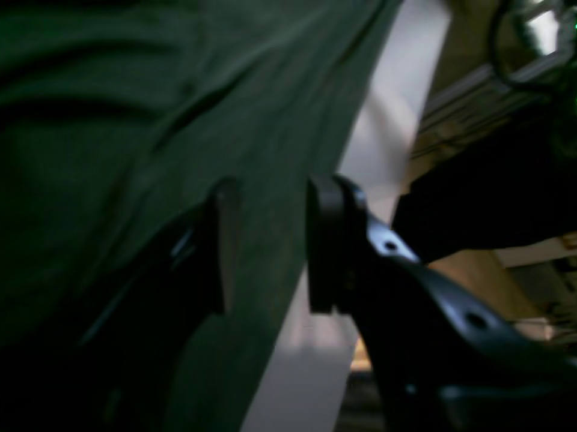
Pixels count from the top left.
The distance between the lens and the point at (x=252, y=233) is 227 mm.
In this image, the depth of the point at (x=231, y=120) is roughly 244 mm.
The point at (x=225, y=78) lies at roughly 249 mm from the camera.
